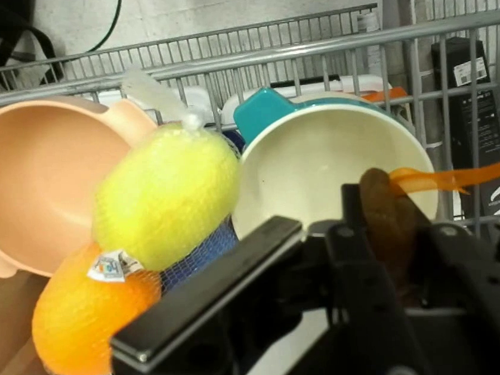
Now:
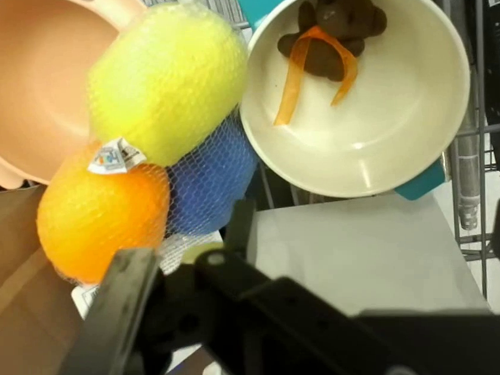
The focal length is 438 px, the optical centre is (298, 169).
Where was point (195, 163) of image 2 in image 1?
[187, 265]
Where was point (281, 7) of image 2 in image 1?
[273, 126]
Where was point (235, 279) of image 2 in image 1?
on the gripper
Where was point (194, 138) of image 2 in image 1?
[189, 247]
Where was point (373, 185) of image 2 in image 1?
hidden
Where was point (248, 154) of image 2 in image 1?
hidden
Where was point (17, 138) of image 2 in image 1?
[14, 227]
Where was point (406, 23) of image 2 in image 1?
[381, 140]
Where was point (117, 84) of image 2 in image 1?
[123, 203]
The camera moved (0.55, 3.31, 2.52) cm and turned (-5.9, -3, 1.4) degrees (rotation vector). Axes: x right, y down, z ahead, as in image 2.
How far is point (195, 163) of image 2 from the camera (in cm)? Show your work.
Same point in image 1: (187, 265)
Lens distortion: small
Without the rotation = (187, 265) rotated by (5.9, 3, -1.4) degrees = (215, 220)
Disparity in y = 220 - 163 = 57 px
Pixels from centre = 220 - 169 = 51 px
Depth = (focal length × move down - pixels from centre × move ahead) / disparity = (438 × 3.31 - 51 × 2.52) / 57 = (1449.78 - 128.52) / 57 = 1321.26 / 57 = 23.2 cm
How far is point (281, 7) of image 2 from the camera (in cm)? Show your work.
Same point in image 1: (273, 126)
Lens distortion: small
Without the rotation = (273, 126) rotated by (5.9, 3, -1.4) degrees = (294, 80)
Disparity in y = 80 - 7 = 73 px
Pixels from centre = 80 - 169 = -89 px
Depth = (focal length × move down - pixels from centre × move ahead) / disparity = (438 × 3.31 - (-89) × 2.52) / 73 = (1449.78 - (-224.28)) / 73 = 1674.06 / 73 = 22.9 cm
